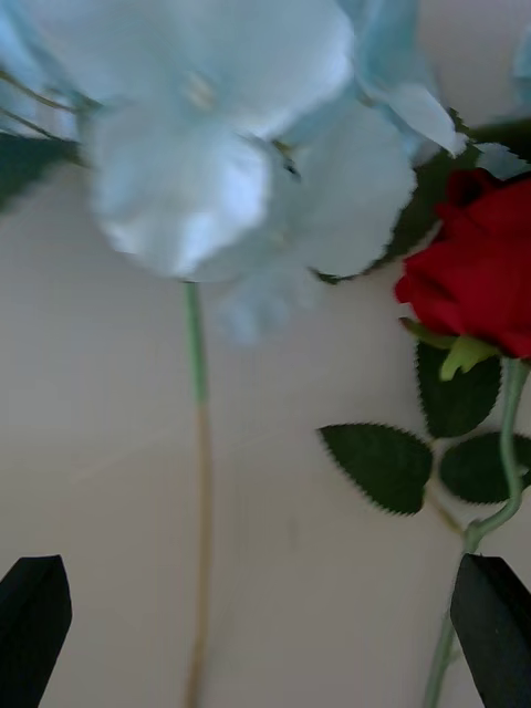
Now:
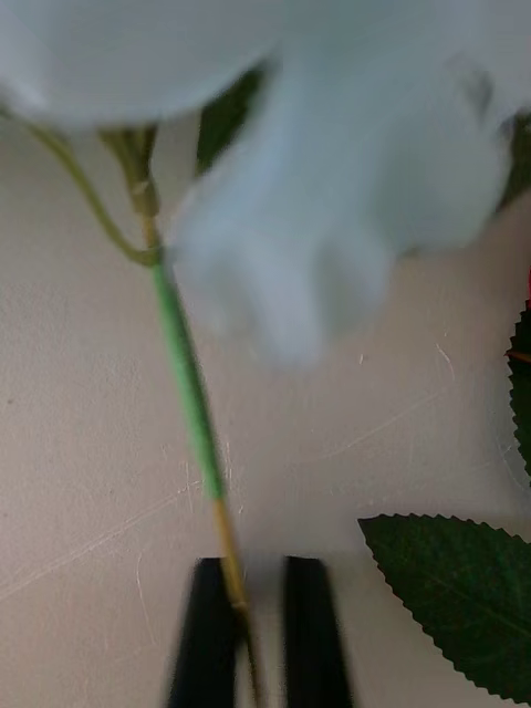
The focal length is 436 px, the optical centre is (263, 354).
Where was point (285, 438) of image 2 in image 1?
[272, 374]
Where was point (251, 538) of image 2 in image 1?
[252, 430]
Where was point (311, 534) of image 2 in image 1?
[285, 429]
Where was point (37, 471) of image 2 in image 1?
[129, 391]
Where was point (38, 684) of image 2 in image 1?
[130, 509]
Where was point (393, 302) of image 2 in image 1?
[336, 297]
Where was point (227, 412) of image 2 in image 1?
[239, 358]
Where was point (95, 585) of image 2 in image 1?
[163, 456]
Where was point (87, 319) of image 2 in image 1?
[159, 303]
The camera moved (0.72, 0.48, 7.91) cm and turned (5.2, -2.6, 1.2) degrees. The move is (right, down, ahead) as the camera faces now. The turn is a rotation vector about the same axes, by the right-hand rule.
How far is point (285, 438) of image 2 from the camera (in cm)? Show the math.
In image 1: (272, 374)
Lens distortion: small
Corrected for the turn = (272, 374) rotated by (-5.2, 2.6, -1.2) degrees = (293, 414)
Disparity in y = 414 - 438 = -24 px
Pixels from centre = 414 - 354 = 60 px
Depth = (focal length × move down - pixels from centre × move ahead) / disparity = (436 × 0.48 - 60 × 7.91) / (-24) = (209.28 - 474.6) / (-24) = -265.32 / (-24) = 11.1 cm
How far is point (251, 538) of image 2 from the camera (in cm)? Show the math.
In image 1: (252, 430)
Lens distortion: small
Corrected for the turn = (252, 430) rotated by (-5.2, 2.6, -1.2) degrees = (274, 472)
Disparity in y = 472 - 538 = -66 px
Pixels from centre = 472 - 354 = 118 px
Depth = (focal length × move down - pixels from centre × move ahead) / disparity = (436 × 0.48 - 118 × 7.91) / (-66) = (209.28 - 933.38) / (-66) = -724.1 / (-66) = 11.0 cm
